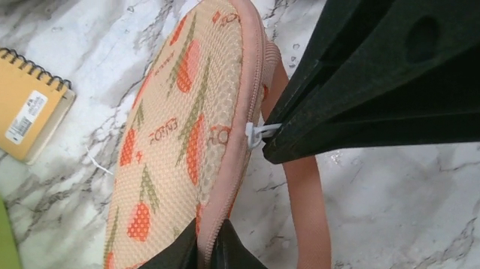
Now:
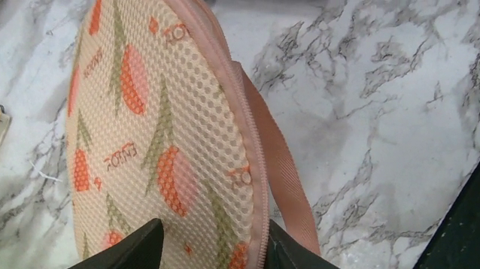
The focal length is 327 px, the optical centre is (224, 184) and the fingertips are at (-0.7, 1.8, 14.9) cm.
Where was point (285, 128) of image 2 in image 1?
[370, 168]
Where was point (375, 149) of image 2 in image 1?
out of view
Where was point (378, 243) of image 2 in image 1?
out of view
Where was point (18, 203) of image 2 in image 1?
[66, 187]
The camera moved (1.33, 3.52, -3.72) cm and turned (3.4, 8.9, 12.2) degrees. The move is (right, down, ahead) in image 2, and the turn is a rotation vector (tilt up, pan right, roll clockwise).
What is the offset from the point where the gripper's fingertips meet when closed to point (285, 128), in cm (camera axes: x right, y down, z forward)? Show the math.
Same point in image 1: (370, 168)
Lens distortion: small
With the camera's turn undone = (370, 168) rotated by (-3.4, -8.9, -12.2) degrees = (308, 164)
Parallax in y = 164 - 128 = 36 px
Pixels from centre = 164 - 184 = -20 px
Depth = (focal length * move down - pixels from centre * move ahead) / parallax = (327 * 3.52 - (-20) * (-3.72)) / 36 = (1151.04 - 74.4) / 36 = 1076.64 / 36 = 29.9 cm
Right of the camera = (x - centre x) * depth / focal length = (285 - 224) * 29.9 / 327 = 5.6 cm
Down from the camera = (y - centre y) * depth / focal length = (128 - 184) * 29.9 / 327 = -5.1 cm
Offset = (right, down, depth) - fingertips = (5.6, -5.1, 29.9) - (-0.7, 1.8, 14.9) = (6.3, -6.9, 15.0) cm
Is that point where the fingertips would close? no
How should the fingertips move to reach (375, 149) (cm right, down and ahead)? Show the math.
Same point in image 1: out of view, so can't triangulate
Depth ≈ 28.9 cm
Right of the camera = (x - centre x) * depth / focal length = (375 - 224) * 28.9 / 327 = 13.3 cm
Down from the camera = (y - centre y) * depth / focal length = (149 - 184) * 28.9 / 327 = -3.1 cm
Offset = (right, down, depth) - fingertips = (13.3, -3.1, 28.9) - (-0.7, 1.8, 14.9) = (14.0, -4.9, 14.0) cm
Is that point where the fingertips would close? no
